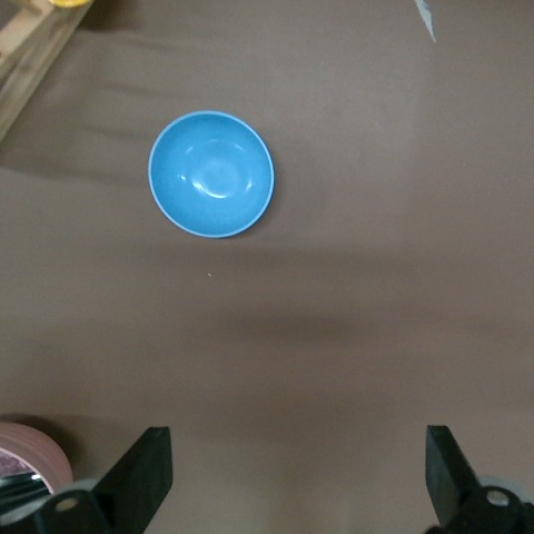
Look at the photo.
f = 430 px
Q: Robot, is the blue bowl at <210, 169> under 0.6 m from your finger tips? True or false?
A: True
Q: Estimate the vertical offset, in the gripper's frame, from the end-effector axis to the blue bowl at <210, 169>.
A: 0.150 m up
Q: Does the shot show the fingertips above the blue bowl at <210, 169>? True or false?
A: False
